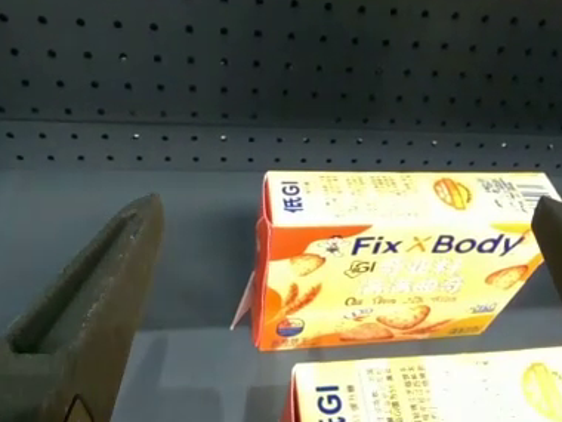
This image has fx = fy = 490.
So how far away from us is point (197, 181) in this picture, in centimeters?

Its depth is about 42.4 cm.

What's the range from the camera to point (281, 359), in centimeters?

The camera is 31.9 cm from point (281, 359).

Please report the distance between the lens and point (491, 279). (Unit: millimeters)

Somewhere near 283 mm.

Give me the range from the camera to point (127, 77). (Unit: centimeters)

I'd say 36.6 cm.

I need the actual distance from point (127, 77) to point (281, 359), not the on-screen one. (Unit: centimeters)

Best guess: 22.9 cm.

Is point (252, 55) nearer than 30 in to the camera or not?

yep

